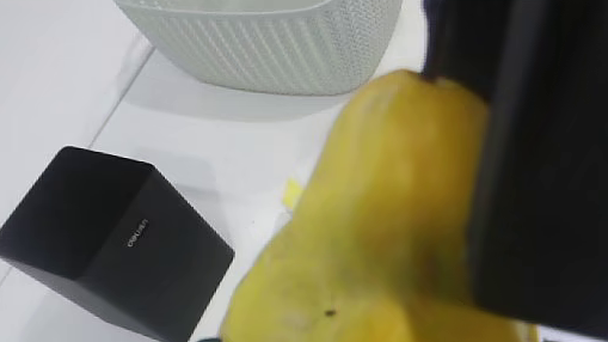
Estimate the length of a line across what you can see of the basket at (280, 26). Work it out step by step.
True size ≈ 18.9 cm
Edges: (139, 27), (393, 27)
Apparent size = 393 - 139 = 254 px
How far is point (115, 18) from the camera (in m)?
0.583
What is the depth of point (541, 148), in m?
0.061
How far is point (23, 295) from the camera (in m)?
0.436
